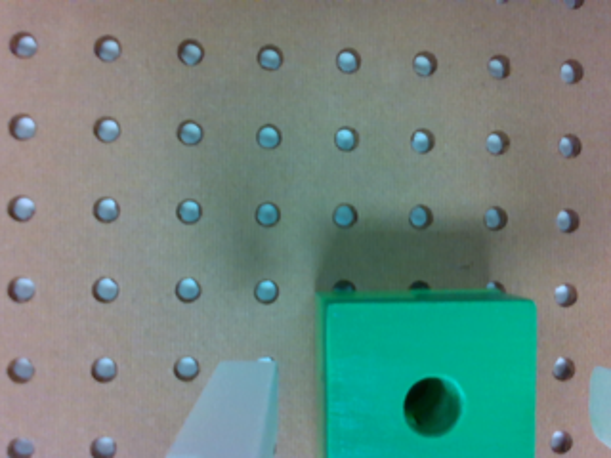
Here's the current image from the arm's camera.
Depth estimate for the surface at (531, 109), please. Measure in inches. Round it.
The camera is 8 in from the surface at (531, 109).

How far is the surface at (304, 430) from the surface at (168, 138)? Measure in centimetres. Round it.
Just about 10 cm.

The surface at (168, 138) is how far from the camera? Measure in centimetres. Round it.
I'd estimate 19 cm.

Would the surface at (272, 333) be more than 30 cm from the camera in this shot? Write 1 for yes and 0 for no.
0

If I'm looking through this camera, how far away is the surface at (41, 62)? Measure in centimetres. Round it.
About 18 cm.

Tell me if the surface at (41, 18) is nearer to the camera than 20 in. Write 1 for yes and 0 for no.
1

